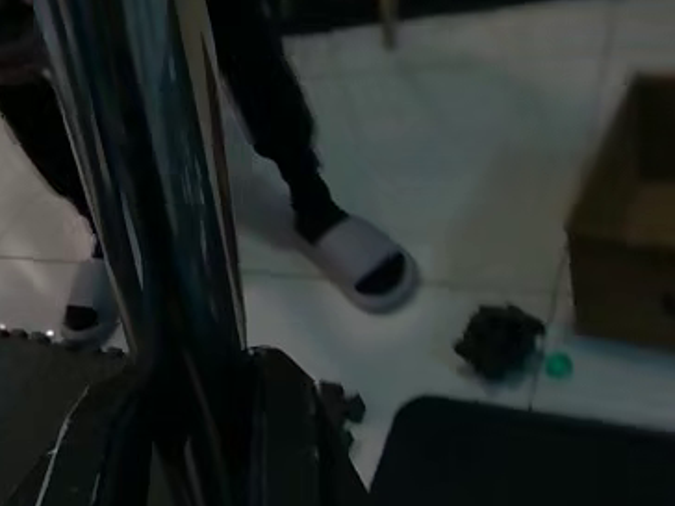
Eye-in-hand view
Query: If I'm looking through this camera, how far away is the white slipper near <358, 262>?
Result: About 97 cm from the camera.
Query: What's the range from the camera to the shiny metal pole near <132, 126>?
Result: 9 cm or so.
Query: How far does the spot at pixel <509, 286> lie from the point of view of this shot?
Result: About 93 cm.
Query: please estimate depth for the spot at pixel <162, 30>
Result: Depth: 8 cm.
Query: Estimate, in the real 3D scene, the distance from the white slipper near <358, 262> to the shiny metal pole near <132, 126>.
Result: Roughly 88 cm in a straight line.
